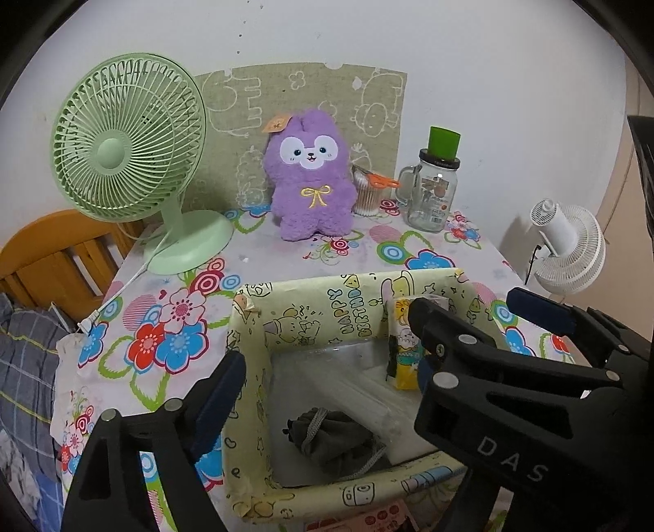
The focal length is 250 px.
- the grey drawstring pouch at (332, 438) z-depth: 5.8 inches
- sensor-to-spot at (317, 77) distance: 12.8 inches
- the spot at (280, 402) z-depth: 8.1 inches
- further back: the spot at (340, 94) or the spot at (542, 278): The spot at (542, 278)
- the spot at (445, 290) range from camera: 8.5 inches
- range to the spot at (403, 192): 16.9 inches
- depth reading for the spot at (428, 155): 13.6 inches
